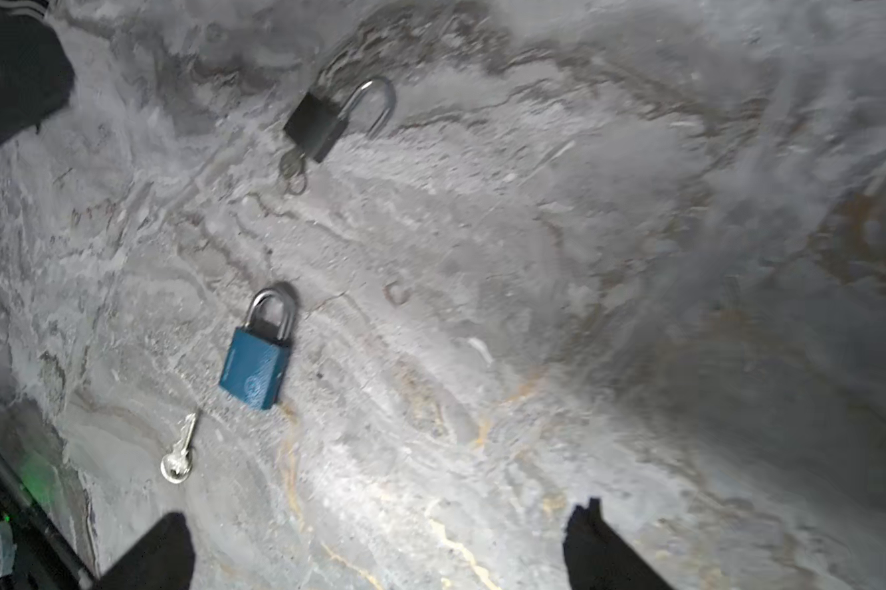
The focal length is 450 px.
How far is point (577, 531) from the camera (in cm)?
9.3
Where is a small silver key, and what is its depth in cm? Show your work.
Location: (177, 462)
Opposite edges: (168, 481), (199, 419)
Span in pixels = √((199 − 168)² + (481 − 419)²) = 69 px
Real span ≈ 4.1 cm
Depth = focal length × real span / span in pixels = 450 × 4.1 / 69 = 26.7 cm
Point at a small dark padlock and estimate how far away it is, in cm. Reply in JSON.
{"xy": [314, 129], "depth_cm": 25.9}
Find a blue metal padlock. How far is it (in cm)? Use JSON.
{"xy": [256, 359], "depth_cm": 25.0}
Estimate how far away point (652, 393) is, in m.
0.18
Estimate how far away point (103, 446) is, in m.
0.32
